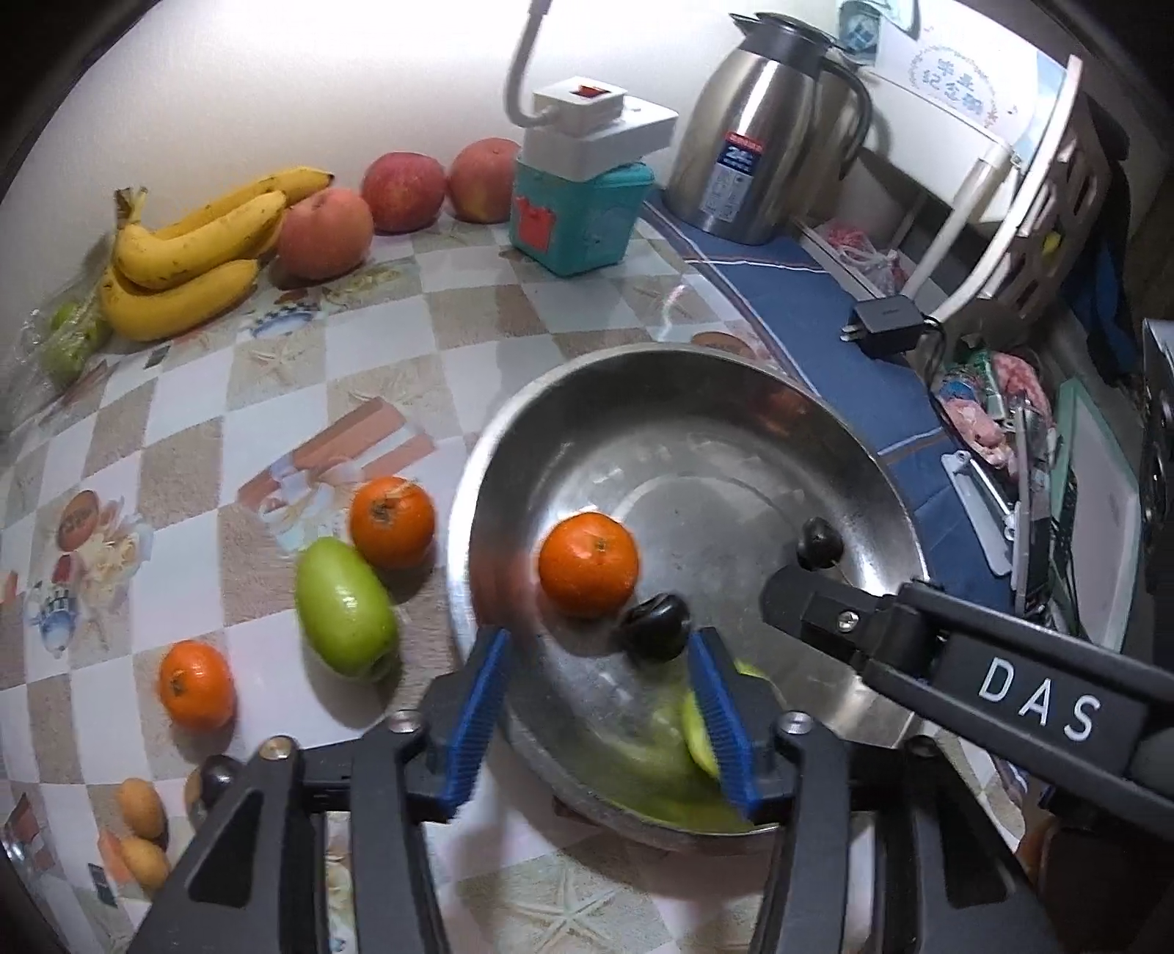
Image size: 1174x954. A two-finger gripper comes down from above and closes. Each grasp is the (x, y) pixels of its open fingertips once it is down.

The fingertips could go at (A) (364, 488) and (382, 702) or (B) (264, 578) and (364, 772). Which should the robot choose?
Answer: A

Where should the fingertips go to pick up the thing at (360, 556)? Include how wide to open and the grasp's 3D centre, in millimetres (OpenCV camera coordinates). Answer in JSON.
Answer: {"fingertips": [[329, 510], [407, 704]], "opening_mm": 87, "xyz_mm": [-89, 32, 155]}

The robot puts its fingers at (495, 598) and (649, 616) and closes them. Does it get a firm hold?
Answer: No

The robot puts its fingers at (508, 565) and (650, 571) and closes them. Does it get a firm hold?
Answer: Yes

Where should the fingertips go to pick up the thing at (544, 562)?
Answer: [[506, 562], [655, 578]]

